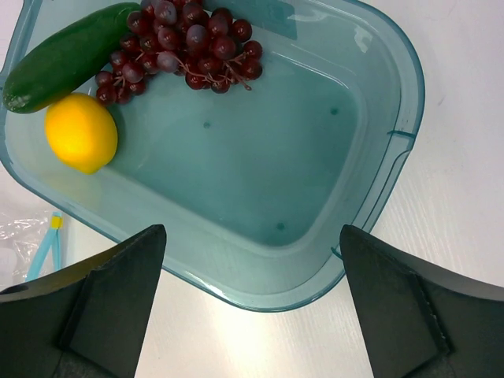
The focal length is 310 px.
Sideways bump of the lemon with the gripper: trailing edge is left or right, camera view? Right.
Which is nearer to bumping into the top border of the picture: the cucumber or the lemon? The cucumber.
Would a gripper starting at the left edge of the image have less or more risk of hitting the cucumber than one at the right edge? More.
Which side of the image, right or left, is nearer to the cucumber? Left.
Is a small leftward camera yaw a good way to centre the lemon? Yes.
